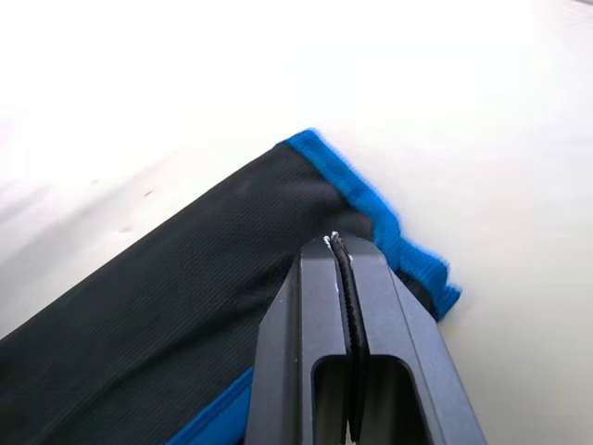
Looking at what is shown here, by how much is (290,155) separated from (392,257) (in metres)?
0.049

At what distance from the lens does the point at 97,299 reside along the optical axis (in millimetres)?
104

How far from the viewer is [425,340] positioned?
0.183ft

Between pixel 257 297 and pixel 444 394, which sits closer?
pixel 444 394

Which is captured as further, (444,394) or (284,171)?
(284,171)

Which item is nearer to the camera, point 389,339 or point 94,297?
point 389,339

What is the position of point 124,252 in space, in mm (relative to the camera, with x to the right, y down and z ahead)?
(-54, 10, 113)

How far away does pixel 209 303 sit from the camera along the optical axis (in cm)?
9.5

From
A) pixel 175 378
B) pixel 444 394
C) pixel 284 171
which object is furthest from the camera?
pixel 284 171

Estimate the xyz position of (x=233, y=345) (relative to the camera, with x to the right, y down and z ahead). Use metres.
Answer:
(-0.016, 0.032, 0.091)

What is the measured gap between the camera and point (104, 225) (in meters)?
0.144

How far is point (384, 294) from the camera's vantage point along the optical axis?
62 millimetres

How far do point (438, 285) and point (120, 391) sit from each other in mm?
85

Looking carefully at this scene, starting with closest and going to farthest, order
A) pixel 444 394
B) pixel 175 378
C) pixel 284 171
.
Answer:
pixel 444 394
pixel 175 378
pixel 284 171

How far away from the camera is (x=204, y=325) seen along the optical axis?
0.093m

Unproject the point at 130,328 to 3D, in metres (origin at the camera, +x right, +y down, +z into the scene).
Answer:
(-0.044, 0.029, 0.097)

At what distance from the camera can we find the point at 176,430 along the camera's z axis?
0.272 feet

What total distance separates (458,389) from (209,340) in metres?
0.061

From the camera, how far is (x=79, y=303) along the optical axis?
10.4 centimetres

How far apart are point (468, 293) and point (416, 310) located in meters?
0.048

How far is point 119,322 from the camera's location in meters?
0.098

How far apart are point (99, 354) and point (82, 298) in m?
0.020
